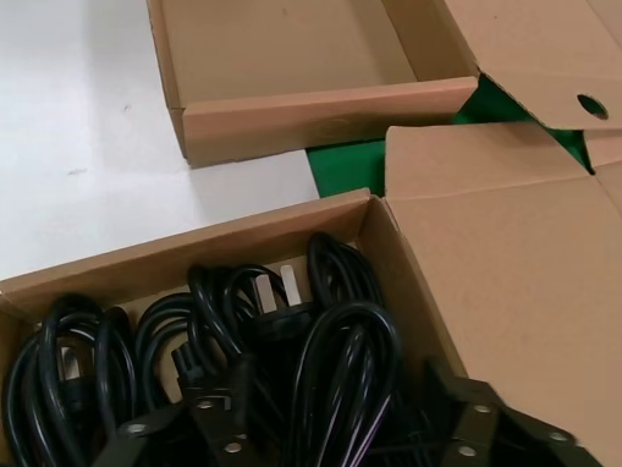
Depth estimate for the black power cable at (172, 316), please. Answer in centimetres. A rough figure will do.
25

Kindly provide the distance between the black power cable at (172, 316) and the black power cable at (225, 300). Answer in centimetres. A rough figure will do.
4

